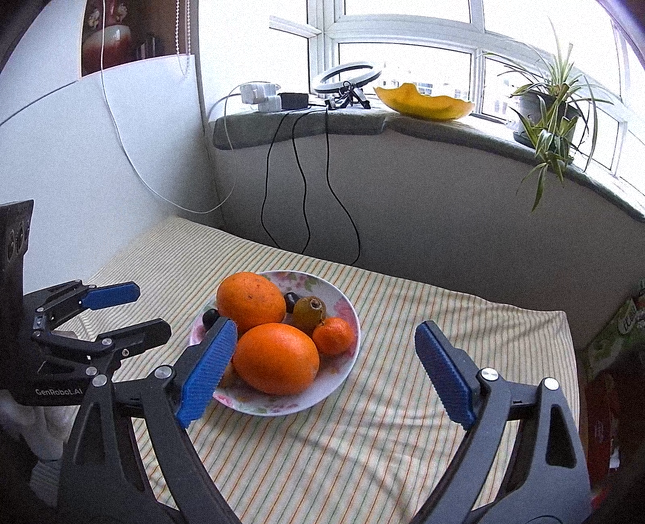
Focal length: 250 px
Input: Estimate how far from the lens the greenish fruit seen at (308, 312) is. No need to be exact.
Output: 9 inches.
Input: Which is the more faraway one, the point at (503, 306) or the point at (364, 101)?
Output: The point at (364, 101).
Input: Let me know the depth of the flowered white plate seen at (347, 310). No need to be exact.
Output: 10 inches.
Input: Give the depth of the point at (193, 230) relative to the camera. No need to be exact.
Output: 18 inches.
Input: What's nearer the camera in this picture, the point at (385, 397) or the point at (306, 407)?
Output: The point at (306, 407).
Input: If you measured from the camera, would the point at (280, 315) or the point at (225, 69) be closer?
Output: The point at (280, 315).
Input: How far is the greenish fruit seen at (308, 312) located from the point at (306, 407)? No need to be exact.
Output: 3 inches.
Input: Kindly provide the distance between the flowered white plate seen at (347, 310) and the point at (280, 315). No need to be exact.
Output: 3 inches.
